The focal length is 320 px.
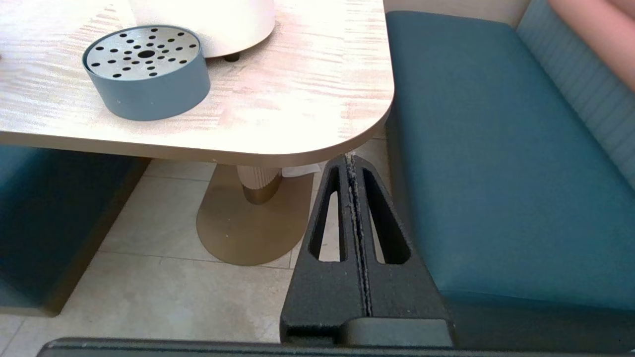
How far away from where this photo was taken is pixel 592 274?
1.898ft

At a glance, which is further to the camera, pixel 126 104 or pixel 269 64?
pixel 269 64

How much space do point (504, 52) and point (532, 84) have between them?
0.620ft

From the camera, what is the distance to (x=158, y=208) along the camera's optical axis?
1139 mm

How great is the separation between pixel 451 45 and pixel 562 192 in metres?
0.651

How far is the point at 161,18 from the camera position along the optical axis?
1.221ft

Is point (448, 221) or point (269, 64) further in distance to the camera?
point (448, 221)

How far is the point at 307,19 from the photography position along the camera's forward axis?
54.0 cm

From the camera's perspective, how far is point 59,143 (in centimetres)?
33.5

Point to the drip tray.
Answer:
(147, 70)

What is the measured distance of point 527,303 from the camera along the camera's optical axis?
576 mm

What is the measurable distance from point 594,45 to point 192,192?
4.406 ft

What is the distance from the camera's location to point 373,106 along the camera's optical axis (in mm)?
382

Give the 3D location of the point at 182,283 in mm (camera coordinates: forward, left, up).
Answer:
(970, 407, -313)

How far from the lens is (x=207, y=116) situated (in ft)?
1.173

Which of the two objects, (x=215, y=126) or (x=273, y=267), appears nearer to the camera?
(x=215, y=126)

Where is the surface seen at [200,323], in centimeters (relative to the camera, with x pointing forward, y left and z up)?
(89.9, 32.8, -40.3)

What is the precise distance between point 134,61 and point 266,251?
814 mm
